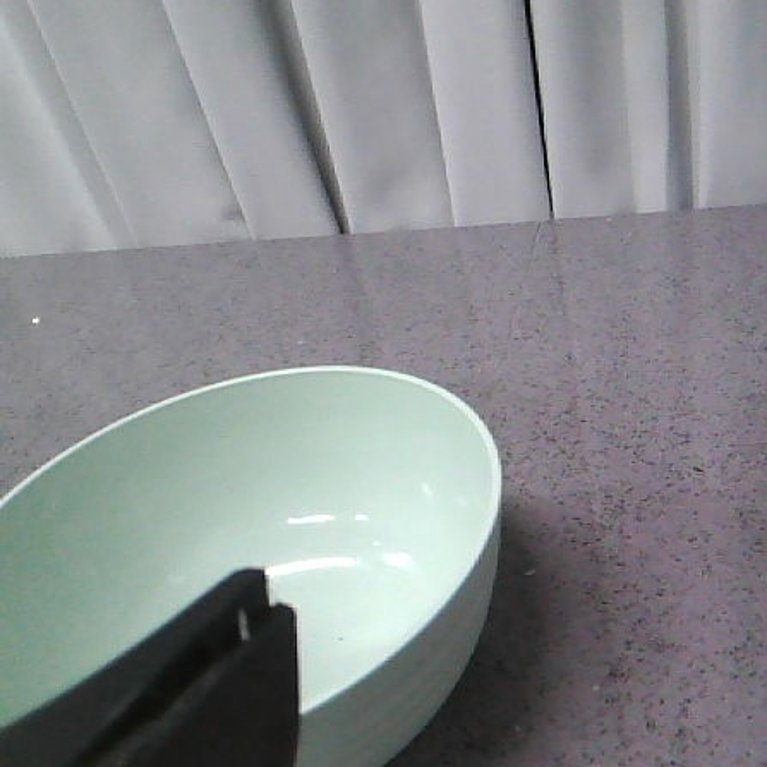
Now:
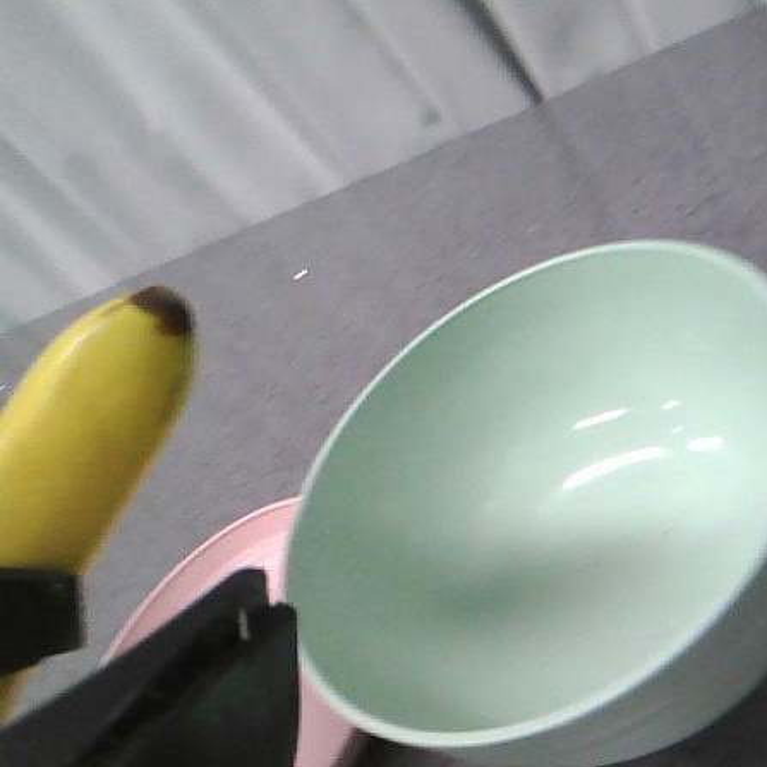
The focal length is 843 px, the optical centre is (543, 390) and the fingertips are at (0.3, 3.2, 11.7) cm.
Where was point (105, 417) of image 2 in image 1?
out of view
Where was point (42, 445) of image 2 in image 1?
out of view
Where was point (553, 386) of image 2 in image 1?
[277, 480]
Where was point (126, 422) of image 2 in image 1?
out of view
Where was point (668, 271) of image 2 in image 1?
[413, 401]
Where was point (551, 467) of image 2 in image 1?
[250, 555]
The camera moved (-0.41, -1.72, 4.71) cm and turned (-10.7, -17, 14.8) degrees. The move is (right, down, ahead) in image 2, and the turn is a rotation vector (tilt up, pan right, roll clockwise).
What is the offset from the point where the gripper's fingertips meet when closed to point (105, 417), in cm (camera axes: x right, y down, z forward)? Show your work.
Match in image 1: out of view, so can't triangulate
Depth by eye ~ 21.1 cm
Right of the camera = (x - centre x) * depth / focal length = (105 - 543) * 21.1 / 843 = -11.0 cm
Down from the camera = (y - centre y) * depth / focal length = (417 - 390) * 21.1 / 843 = 0.7 cm
From the fingertips = (right, down, depth) - fingertips = (-11.0, 0.7, 21.1) - (0.3, 3.2, 11.7) = (-11.3, -2.5, 9.4) cm
Is that point where the fingertips would close? no
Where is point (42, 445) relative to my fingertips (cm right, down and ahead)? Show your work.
Match in image 1: out of view, so can't triangulate
Depth by eye ~ 20.9 cm
Right of the camera = (x - centre x) * depth / focal length = (42 - 543) * 20.9 / 843 = -12.4 cm
Down from the camera = (y - centre y) * depth / focal length = (445 - 390) * 20.9 / 843 = 1.4 cm
From the fingertips = (right, down, depth) - fingertips = (-12.4, 1.4, 20.9) - (0.3, 3.2, 11.7) = (-12.7, -1.8, 9.2) cm
Is that point where the fingertips would close? no
